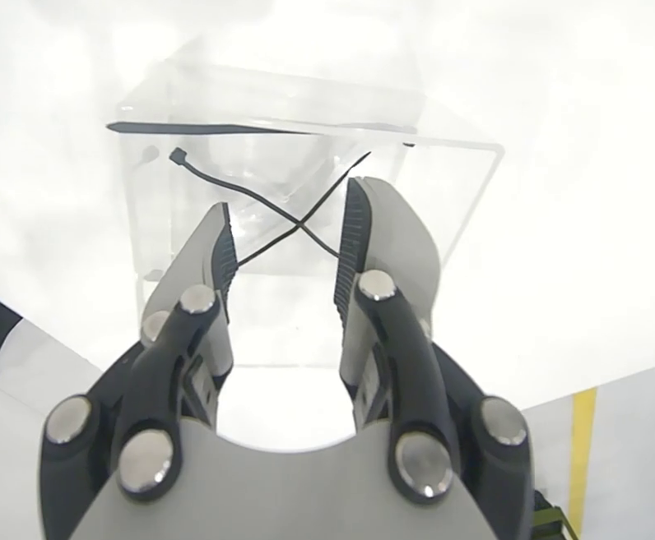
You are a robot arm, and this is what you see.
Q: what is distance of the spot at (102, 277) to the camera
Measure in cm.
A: 15.3 centimetres
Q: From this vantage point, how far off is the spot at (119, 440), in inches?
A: 2.6 inches
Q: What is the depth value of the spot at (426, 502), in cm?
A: 6.3 centimetres
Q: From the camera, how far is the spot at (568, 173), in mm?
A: 156 millimetres
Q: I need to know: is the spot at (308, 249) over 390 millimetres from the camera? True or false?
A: false
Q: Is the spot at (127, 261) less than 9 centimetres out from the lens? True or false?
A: false
